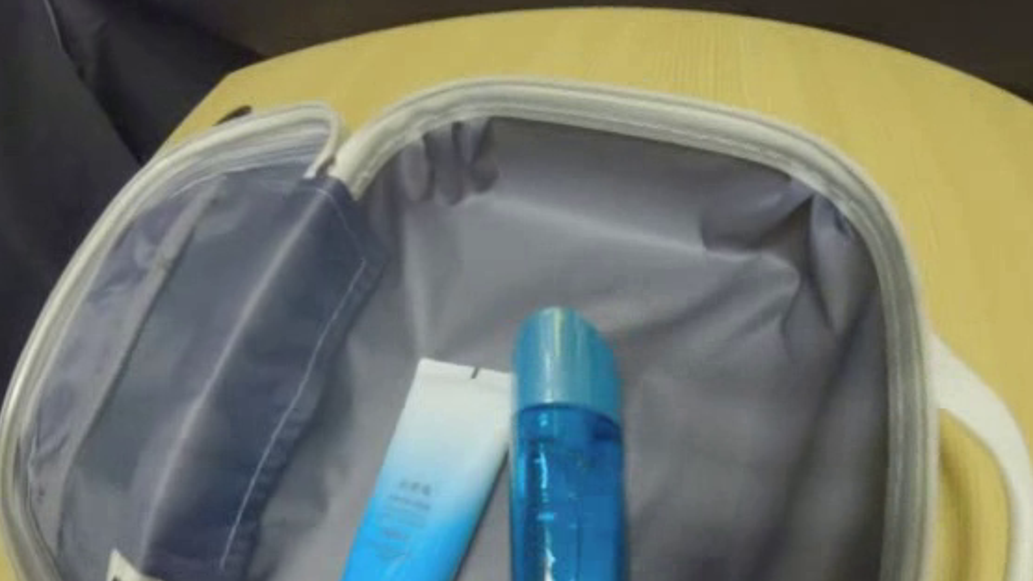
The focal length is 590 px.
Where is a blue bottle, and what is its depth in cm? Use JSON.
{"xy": [565, 375], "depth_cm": 16.4}
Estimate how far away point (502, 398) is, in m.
0.20
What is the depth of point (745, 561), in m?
0.17
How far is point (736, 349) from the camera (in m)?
0.20
